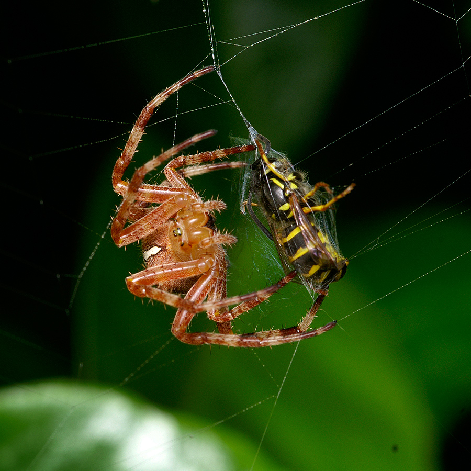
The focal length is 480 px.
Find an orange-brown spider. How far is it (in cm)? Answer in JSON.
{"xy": [186, 240], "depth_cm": 5.1}
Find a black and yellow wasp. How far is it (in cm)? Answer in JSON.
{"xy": [297, 221], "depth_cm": 4.1}
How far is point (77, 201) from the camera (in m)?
0.055
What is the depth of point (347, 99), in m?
0.049
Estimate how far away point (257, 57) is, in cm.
5.1
